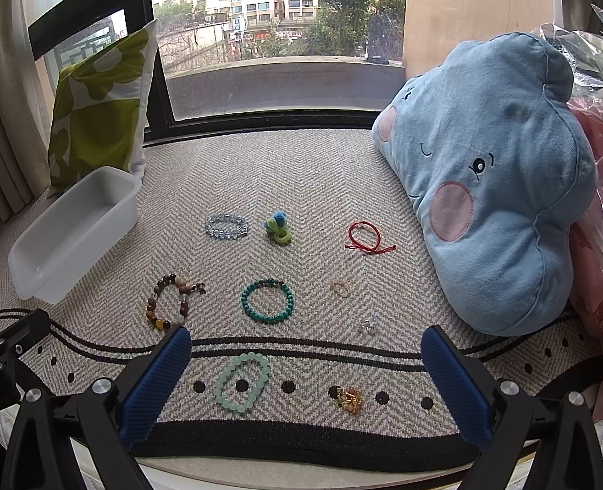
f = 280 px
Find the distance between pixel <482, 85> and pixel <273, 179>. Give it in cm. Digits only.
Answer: 37.3
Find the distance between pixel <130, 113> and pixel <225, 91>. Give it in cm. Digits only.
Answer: 26.7
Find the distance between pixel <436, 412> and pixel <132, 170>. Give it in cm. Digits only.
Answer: 67.2
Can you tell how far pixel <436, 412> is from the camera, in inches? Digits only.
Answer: 8.8
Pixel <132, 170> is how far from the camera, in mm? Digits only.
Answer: 518
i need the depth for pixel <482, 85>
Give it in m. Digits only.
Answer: 0.236
